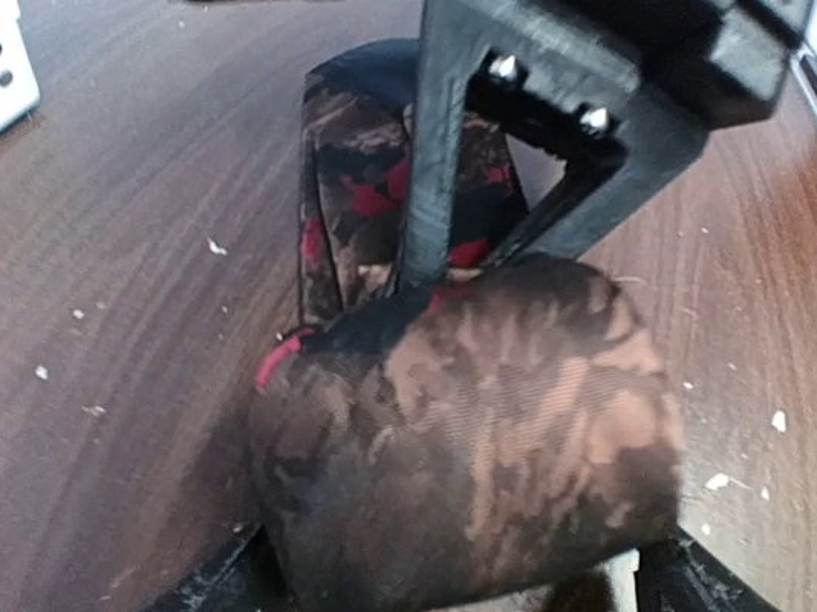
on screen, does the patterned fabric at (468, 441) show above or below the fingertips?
above
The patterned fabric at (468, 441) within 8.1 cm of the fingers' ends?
yes
